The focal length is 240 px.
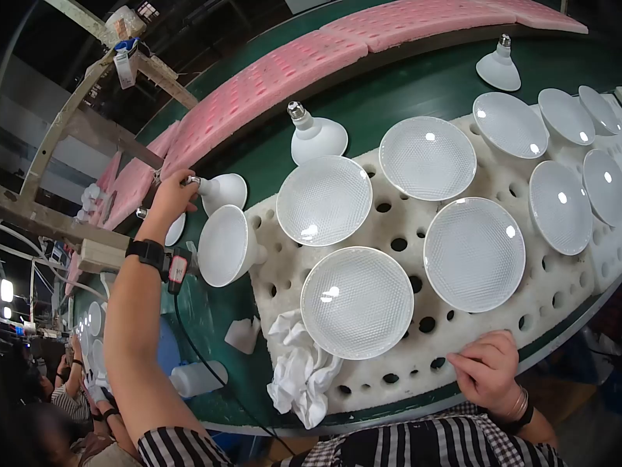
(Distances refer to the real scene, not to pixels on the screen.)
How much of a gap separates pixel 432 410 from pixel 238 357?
360 mm

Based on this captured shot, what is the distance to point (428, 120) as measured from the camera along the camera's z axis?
0.806ft

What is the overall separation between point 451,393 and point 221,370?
422 mm

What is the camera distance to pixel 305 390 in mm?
268

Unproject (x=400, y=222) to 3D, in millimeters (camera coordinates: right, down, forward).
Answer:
(126, -16, 320)

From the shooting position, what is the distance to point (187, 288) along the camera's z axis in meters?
0.49

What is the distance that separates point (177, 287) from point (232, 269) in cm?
10.0

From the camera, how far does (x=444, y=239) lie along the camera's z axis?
0.686 ft

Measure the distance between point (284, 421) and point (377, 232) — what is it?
1.235 ft

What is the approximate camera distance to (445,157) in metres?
0.23

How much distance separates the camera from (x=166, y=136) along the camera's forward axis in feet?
2.11

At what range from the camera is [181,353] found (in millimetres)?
454

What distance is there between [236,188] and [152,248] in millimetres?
248

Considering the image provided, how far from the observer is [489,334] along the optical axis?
220 mm

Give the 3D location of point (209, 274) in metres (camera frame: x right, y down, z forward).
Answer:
(-0.146, 0.058, 0.319)

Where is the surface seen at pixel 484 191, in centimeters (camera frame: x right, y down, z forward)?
(25.2, -6.1, 27.5)

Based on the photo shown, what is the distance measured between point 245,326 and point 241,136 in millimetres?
439

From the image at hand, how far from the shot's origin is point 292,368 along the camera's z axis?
0.850ft
